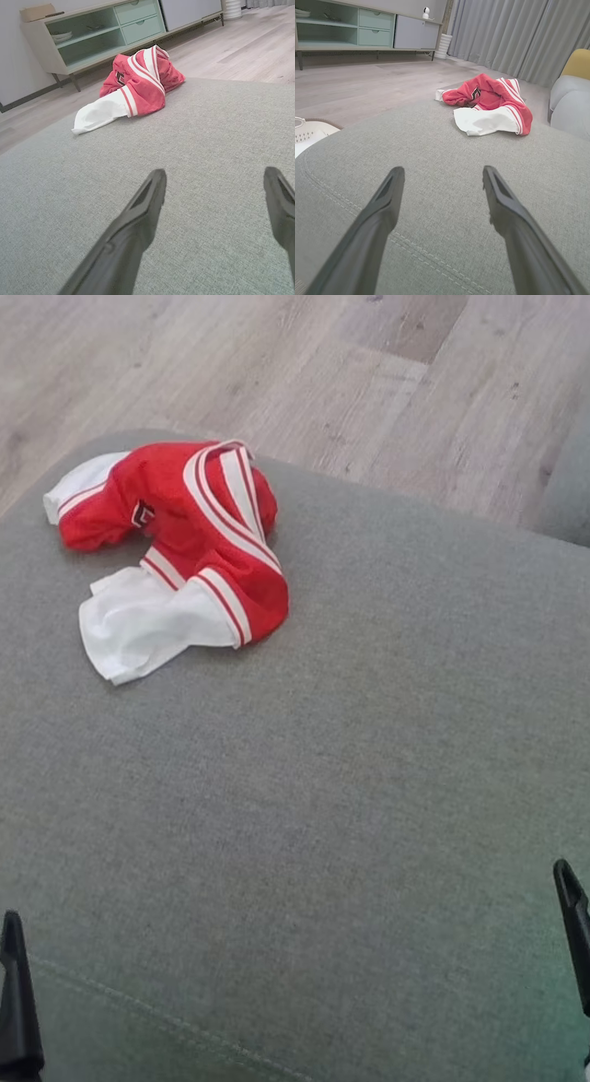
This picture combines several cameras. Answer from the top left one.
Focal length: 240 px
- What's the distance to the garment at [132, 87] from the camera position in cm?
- 41 centimeters
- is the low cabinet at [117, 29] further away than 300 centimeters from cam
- nope
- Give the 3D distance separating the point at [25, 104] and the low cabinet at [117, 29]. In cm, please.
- 91 centimeters
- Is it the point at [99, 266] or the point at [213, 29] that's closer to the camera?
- the point at [99, 266]
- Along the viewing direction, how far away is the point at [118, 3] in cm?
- 199 centimeters
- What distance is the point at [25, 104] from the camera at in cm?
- 213 centimeters
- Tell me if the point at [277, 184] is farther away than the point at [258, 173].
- nope
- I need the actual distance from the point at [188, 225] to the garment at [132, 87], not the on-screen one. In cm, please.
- 27 centimeters
